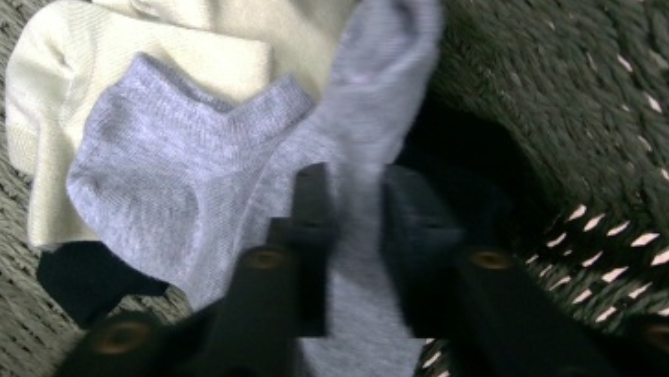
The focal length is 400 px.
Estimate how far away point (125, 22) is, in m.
0.131
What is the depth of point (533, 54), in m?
0.113
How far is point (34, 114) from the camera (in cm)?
14.1
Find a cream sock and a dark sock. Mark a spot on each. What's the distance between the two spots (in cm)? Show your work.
Cream sock: at (114, 54), depth ≈ 13.0 cm
Dark sock: at (81, 278), depth ≈ 14.3 cm
Gap across the image ≈ 7.9 cm
Depth gap = 14.3 - 13.0 = 1.3 cm
Straight-line distance = √(gap across the image² + depth gap²) = √(7.9² + 1.3²) = 8.0 cm
